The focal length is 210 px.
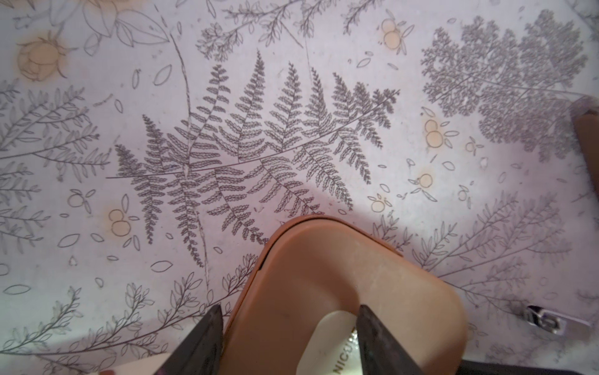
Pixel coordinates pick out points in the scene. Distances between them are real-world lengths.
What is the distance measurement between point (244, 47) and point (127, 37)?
0.177 ft

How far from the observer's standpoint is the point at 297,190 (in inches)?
4.33

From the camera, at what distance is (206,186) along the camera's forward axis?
10.5 cm

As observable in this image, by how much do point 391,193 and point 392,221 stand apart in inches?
0.57

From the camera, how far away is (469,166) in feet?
0.397

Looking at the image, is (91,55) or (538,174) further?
(538,174)

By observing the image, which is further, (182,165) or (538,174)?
(538,174)

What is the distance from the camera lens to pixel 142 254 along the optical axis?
0.102m

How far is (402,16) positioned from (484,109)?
68 millimetres

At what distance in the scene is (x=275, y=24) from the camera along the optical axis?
0.106 metres

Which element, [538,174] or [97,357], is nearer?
[97,357]

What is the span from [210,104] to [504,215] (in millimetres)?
177

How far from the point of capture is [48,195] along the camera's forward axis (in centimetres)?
9.7

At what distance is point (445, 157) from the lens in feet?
0.390

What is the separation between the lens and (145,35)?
99 millimetres

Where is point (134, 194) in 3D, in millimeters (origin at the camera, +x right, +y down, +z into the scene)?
(-77, 1, 101)

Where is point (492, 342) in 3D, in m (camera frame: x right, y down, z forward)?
(0.121, 0.085, 0.127)

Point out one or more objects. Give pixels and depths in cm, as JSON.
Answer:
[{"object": "cream badge", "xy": [334, 328], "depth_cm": 8.6}]
